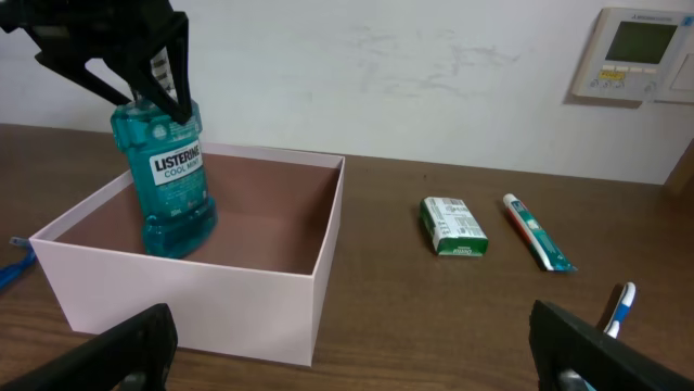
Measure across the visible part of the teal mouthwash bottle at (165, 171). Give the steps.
Physical size ≈ 5.6 cm
Edge pixels: (133, 180), (201, 163)
Size in the image = √((201 − 133)² + (180 − 163)²) = 70 px
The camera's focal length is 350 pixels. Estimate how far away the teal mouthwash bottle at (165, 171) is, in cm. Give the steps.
Depth = focal length × physical size / size in the image = 350 × 5.6 / 70 = 28.0 cm
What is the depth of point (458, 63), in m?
0.545
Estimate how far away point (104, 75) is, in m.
0.582
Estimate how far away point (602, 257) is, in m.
0.420
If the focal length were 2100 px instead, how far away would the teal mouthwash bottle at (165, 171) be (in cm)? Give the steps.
Depth = focal length × physical size / size in the image = 2100 × 5.6 / 70 = 168.0 cm
